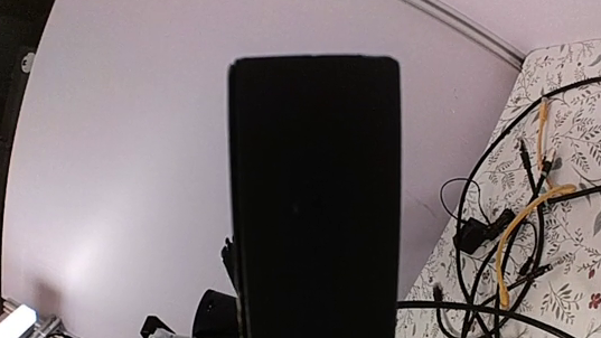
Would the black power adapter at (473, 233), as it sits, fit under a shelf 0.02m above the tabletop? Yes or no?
No
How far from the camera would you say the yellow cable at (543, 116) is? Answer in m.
0.488m
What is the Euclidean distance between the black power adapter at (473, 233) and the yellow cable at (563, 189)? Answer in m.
0.173m
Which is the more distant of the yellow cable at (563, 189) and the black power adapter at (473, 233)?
The black power adapter
